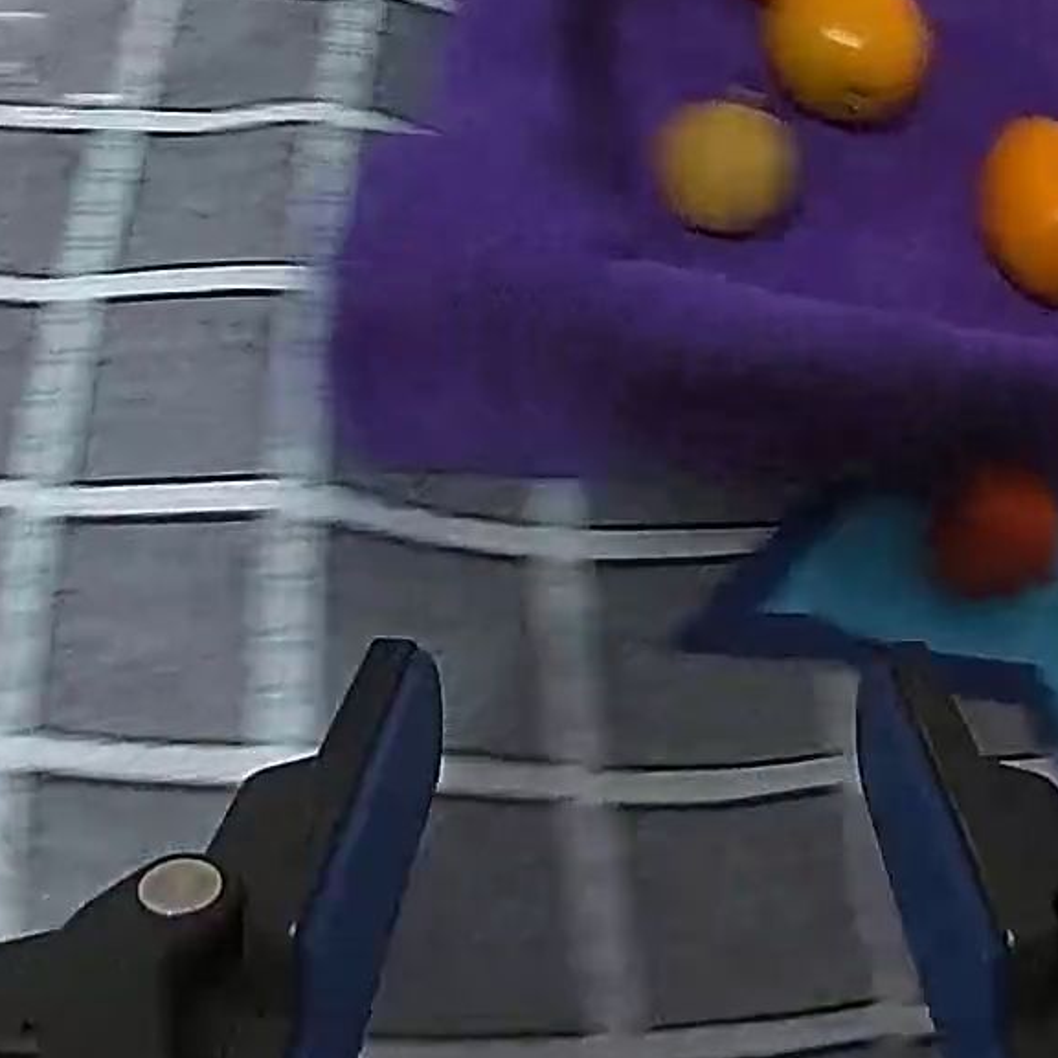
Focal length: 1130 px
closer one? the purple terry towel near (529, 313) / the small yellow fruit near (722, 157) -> The closer one is the purple terry towel.
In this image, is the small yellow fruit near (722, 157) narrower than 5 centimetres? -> yes
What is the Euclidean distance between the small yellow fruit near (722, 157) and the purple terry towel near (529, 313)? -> I get 64 millimetres.
